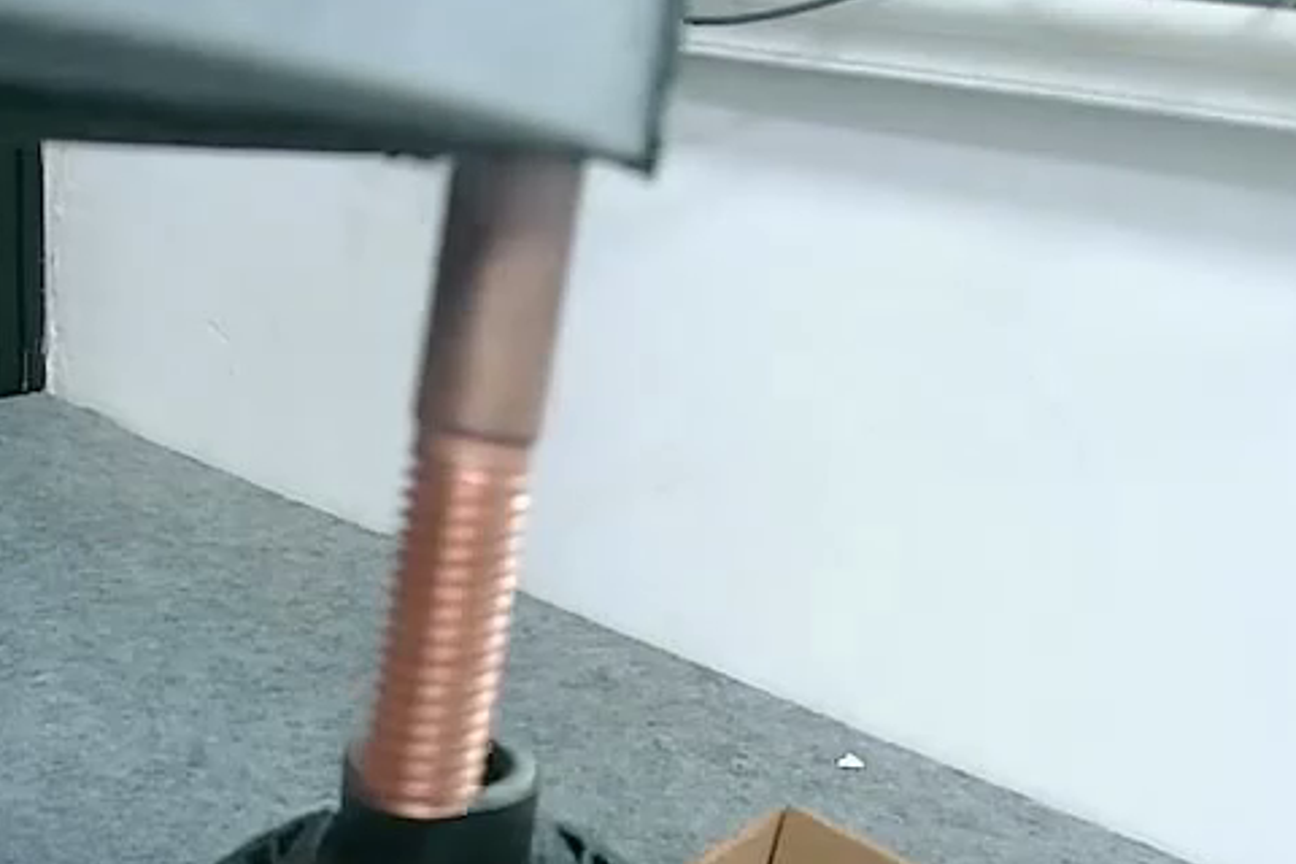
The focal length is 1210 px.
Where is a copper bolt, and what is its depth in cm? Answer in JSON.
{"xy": [511, 206], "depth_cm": 9.4}
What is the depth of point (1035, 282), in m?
0.419
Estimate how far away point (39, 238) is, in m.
0.737
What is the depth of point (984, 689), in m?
0.464
